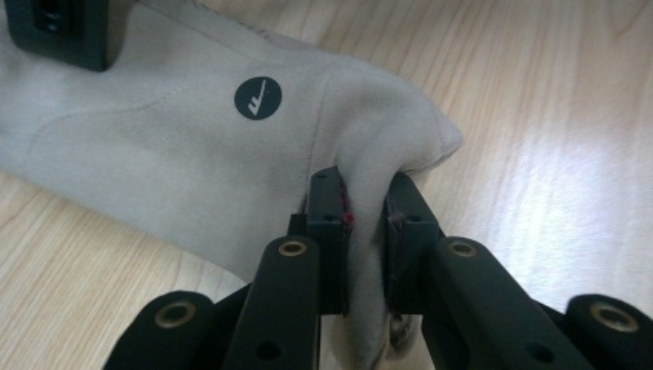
Compute the depth of the beige suede-like glove seen at (191, 145) in camera coordinates. No need to be exact.
5 inches
The small round dark logo seen at (257, 97) from the beige suede-like glove seen at (191, 145), distance? No need to be exact.
1 inch
If I drew a straight line from the point at (550, 71) to the point at (242, 33), how long would it be? No need to be exact.
5 inches
Guess how far the point at (636, 99) is from the lens. No need to be exact.
5 inches
Can you tell me which is farther away, the point at (450, 275) or the small round dark logo seen at (257, 97)?
The small round dark logo seen at (257, 97)
For this image, determine the depth of the point at (635, 293). No need to be exact.
4 inches
